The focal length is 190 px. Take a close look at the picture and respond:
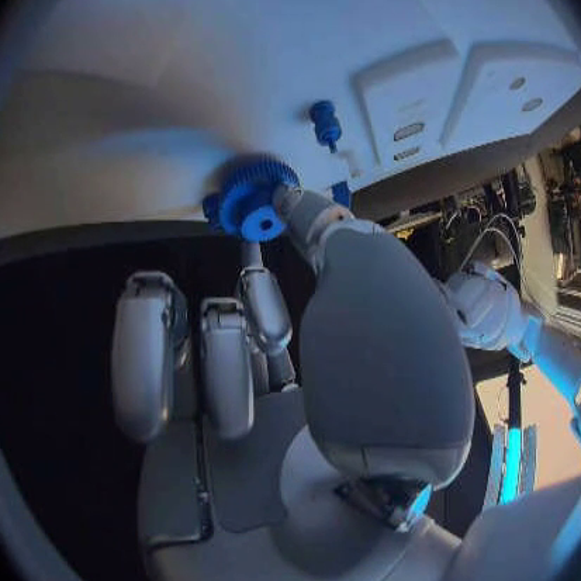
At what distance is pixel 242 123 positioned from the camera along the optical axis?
0.258ft

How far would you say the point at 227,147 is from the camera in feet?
0.302

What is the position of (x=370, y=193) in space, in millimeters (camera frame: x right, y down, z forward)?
(120, -116, 254)

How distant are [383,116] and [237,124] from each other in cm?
8.2

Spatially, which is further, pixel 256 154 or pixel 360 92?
pixel 256 154

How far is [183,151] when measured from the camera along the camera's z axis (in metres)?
0.081

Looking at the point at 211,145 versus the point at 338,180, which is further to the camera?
the point at 338,180

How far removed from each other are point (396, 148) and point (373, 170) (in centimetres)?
5.1

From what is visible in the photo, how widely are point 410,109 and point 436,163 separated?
6.17 inches

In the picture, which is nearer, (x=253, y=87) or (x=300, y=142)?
(x=253, y=87)

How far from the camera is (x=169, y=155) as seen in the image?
79mm

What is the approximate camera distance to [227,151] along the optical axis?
0.095 m

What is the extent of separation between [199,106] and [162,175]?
0.160 feet

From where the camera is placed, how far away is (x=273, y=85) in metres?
0.062

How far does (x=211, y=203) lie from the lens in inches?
5.37

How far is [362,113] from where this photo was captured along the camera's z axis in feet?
0.285

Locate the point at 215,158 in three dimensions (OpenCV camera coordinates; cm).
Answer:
(-4.5, -6.2, 9.8)
